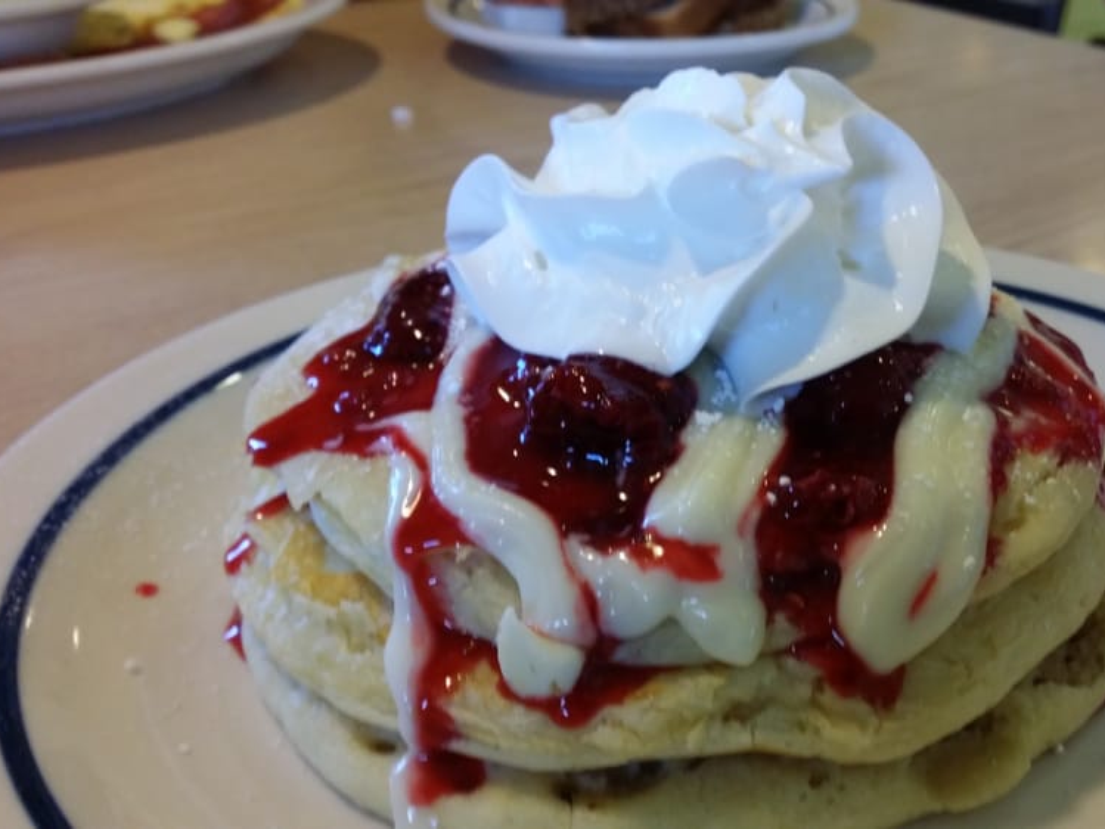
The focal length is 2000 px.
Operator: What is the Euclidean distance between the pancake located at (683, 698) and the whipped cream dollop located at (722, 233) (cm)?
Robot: Approximately 6.8 cm.
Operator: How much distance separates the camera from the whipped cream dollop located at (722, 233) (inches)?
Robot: The camera is 11.5 in from the whipped cream dollop located at (722, 233).
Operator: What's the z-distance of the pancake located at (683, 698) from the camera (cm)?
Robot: Approximately 27.3 cm.
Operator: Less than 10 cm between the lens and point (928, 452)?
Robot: No.
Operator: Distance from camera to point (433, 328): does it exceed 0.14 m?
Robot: Yes.
